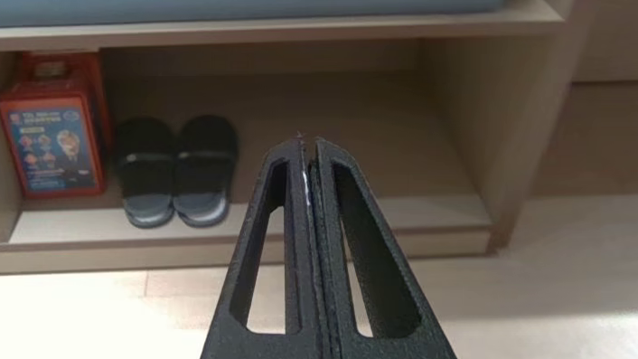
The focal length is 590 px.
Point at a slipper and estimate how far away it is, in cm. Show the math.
Pixel: (207, 139)
Opposite edges: (174, 168), (232, 174)
Span in the image = sqrt((232 - 174)^2 + (174 - 168)^2) = 58 px
True span: about 9.9 cm
Depth = focal length * true span / span in the image = 590 * 9.9 / 58 = 100.7 cm
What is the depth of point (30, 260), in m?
0.95
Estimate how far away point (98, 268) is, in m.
0.97
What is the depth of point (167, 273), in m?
0.97
